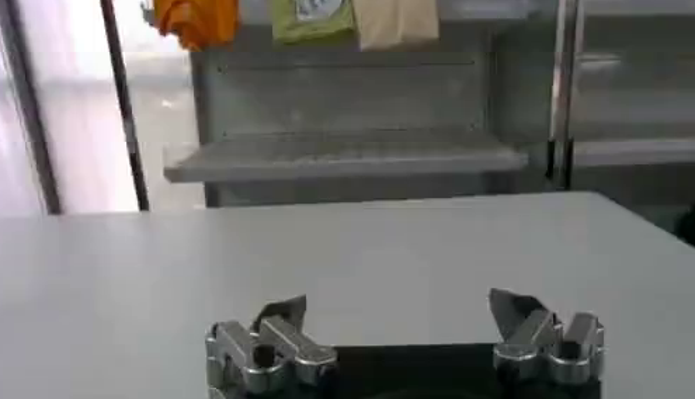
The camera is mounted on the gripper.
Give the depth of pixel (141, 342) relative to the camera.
1.1 ft
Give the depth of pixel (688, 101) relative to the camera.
4.7 ft
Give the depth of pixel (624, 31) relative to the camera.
4.5 ft
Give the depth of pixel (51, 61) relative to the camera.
5.7 ft
